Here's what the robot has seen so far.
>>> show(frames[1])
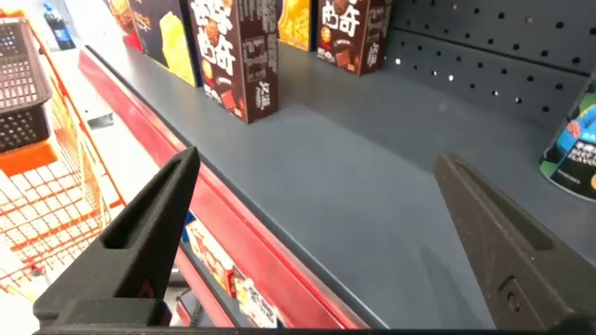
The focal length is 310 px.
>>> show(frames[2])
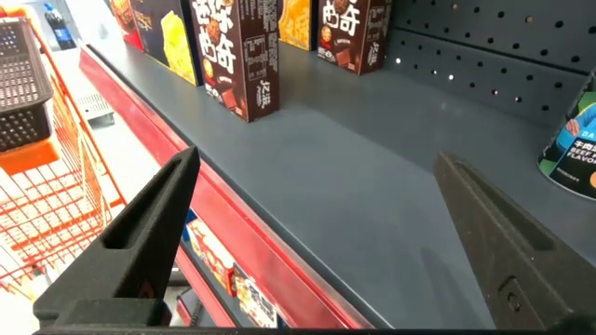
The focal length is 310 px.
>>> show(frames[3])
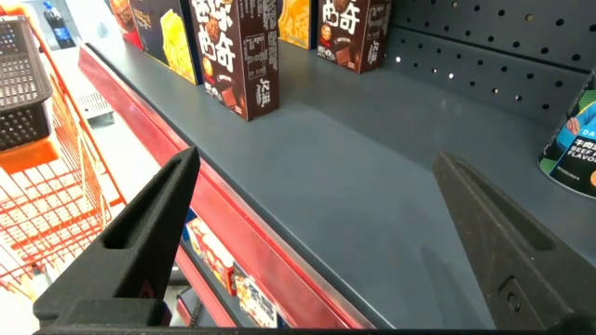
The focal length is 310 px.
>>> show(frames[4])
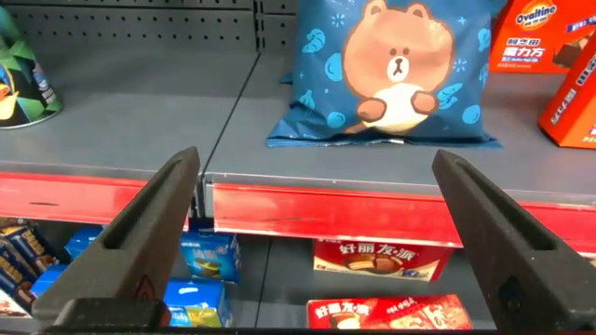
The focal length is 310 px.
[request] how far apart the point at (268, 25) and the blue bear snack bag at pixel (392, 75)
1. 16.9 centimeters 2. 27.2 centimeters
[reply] 2.
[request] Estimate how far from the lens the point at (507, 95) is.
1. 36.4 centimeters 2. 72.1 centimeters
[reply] 1.
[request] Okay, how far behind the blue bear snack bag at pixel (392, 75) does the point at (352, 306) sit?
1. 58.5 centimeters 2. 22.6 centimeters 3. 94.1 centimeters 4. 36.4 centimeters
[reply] 2.
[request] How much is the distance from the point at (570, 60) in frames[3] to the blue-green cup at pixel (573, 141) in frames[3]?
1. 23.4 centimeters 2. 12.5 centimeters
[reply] 2.
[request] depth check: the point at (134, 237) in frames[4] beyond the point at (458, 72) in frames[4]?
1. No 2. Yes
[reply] 1.
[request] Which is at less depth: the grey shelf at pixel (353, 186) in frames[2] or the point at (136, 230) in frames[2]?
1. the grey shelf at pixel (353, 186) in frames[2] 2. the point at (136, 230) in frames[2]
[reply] 2.
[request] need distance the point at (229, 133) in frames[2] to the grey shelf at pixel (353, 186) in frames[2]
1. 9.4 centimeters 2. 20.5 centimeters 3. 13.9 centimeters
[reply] 3.
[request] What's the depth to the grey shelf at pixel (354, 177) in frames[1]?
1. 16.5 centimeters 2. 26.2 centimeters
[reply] 2.
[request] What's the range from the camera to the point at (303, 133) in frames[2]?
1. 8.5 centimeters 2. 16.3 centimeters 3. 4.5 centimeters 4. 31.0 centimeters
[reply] 4.
